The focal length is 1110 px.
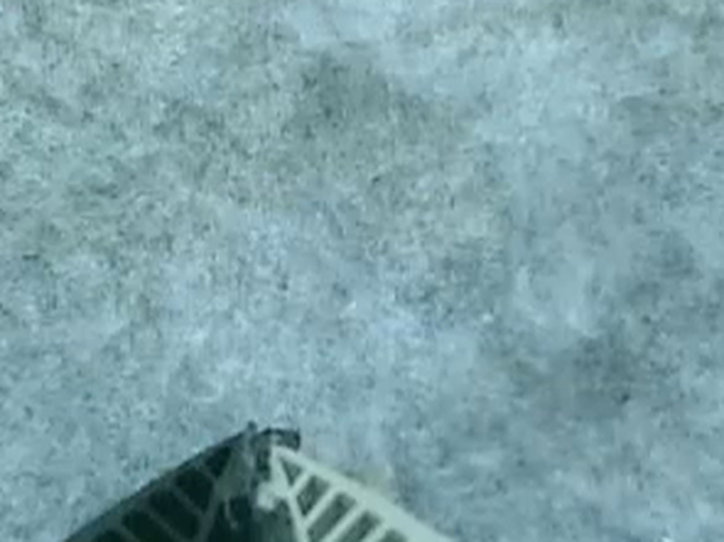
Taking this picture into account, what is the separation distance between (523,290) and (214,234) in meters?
0.040

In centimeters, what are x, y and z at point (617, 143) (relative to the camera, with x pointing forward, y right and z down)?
(14.2, 3.2, -1.6)

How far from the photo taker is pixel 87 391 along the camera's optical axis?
0.462 ft

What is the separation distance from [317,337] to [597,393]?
0.035m

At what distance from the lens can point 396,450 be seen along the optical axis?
13.8 cm

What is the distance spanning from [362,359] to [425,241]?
17 mm

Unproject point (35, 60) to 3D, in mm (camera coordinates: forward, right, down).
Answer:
(147, -44, -28)

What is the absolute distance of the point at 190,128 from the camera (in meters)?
0.145

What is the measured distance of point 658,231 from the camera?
140mm

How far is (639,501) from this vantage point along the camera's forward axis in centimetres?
13.6

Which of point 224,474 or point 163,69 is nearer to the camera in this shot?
point 224,474

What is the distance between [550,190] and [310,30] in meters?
0.037

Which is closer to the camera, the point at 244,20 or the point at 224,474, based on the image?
the point at 224,474

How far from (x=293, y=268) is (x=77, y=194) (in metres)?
0.030

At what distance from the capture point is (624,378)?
0.138 metres

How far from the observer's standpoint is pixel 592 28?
0.471 ft

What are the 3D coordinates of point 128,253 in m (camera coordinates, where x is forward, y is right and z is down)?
(0.143, -0.030, -0.002)

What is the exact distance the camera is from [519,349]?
13.9 centimetres

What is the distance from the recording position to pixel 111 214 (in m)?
0.144
